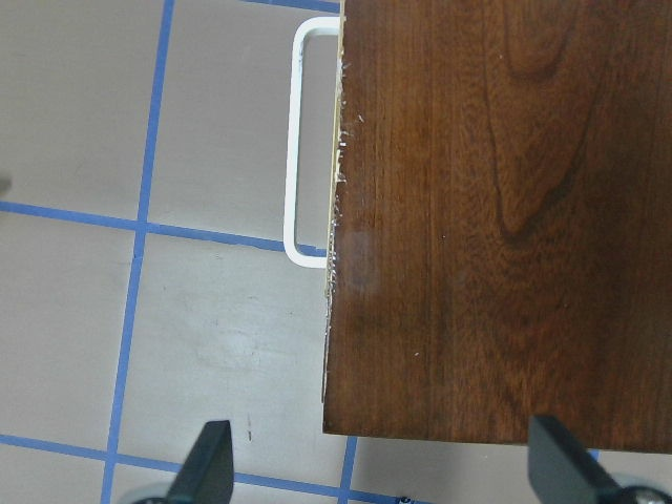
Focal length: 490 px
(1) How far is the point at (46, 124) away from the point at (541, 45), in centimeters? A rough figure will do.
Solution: 47 cm or so.
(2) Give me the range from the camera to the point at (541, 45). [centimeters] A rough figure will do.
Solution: 27 cm or so.
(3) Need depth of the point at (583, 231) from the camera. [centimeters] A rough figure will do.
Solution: Its depth is about 27 cm.
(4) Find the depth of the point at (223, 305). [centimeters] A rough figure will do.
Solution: Around 49 cm.
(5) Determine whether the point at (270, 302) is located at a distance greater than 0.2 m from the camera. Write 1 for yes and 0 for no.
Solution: 1
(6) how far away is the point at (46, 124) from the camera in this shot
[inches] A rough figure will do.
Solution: Maybe 19 in.
